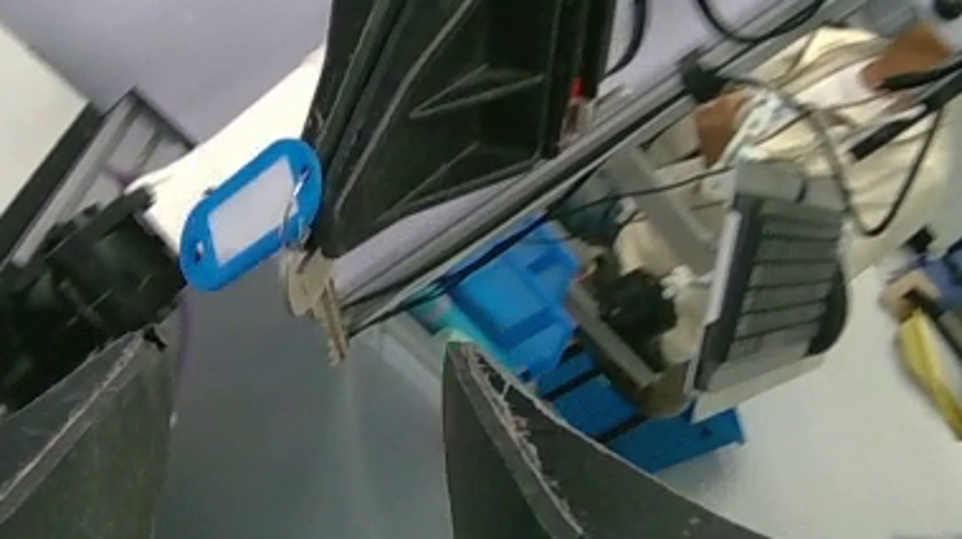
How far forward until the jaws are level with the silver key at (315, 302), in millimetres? Approximately 48 mm
